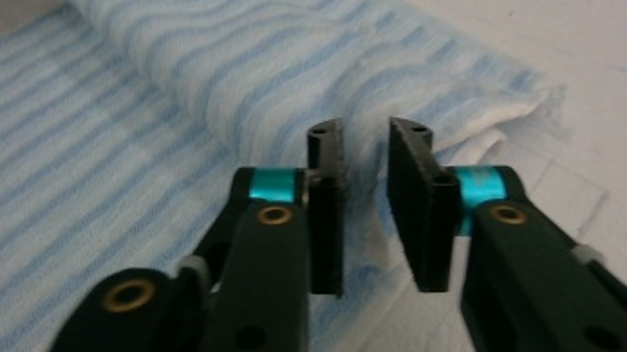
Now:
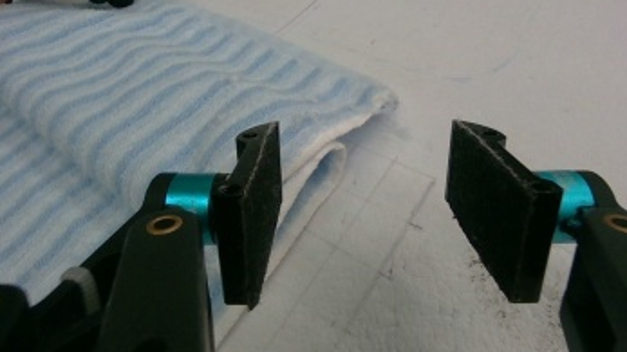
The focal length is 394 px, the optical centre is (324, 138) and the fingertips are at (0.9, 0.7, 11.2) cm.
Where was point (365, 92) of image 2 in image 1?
[519, 78]
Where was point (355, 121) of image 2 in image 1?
[521, 108]
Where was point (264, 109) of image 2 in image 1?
[406, 73]
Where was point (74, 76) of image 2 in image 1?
[174, 9]
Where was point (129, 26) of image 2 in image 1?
out of view
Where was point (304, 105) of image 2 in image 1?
[451, 79]
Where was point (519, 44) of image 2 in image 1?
out of view
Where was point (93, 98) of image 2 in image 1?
[196, 31]
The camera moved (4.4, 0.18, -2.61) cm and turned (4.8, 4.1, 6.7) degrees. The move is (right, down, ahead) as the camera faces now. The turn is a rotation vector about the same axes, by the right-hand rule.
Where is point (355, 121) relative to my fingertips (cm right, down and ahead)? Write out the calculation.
Match in image 1: (521, 108)
Lens distortion: small
Corrected for the turn = (521, 108) rotated by (-4.8, -4.1, -6.7) degrees = (483, 121)
Shift in x = 483 - 355 = 128 px
Pixels from centre = 483 - 324 = 159 px
Depth = (focal length · move right - pixels from centre · move ahead) / shift = (394 · 4.4 - 159 · (-2.61)) / 128 = (1733.6 - (-414.99)) / 128 = 2148.59 / 128 = 16.8 cm
Right of the camera = (x - centre x) · depth / focal length = (355 - 324) · 16.8 / 394 = 1.3 cm
Down from the camera = (y - centre y) · depth / focal length = (121 - 138) · 16.8 / 394 = -0.7 cm
From the fingertips = (right, down, depth) - fingertips = (1.3, -0.7, 16.8) - (0.9, 0.7, 11.2) = (0.4, -1.4, 5.6) cm
If I closed now, would that point be between the fingertips? no
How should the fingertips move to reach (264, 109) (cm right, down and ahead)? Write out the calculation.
Match in image 1: (406, 73)
Lens distortion: small
Corrected for the turn = (406, 73) rotated by (-4.8, -4.1, -6.7) degrees = (370, 100)
Shift in x = 370 - 264 = 106 px
Pixels from centre = 370 - 324 = 46 px
Depth = (focal length · move right - pixels from centre · move ahead) / shift = (394 · 4.4 - 46 · (-2.61)) / 106 = (1733.6 - (-120.06)) / 106 = 1853.66 / 106 = 17.5 cm
Right of the camera = (x - centre x) · depth / focal length = (264 - 324) · 17.5 / 394 = -2.7 cm
Down from the camera = (y - centre y) · depth / focal length = (109 - 138) · 17.5 / 394 = -1.3 cm
From the fingertips = (right, down, depth) - fingertips = (-2.7, -1.3, 17.5) - (0.9, 0.7, 11.2) = (-3.6, -2.0, 6.3) cm
If I closed now, would that point be between the fingertips? no
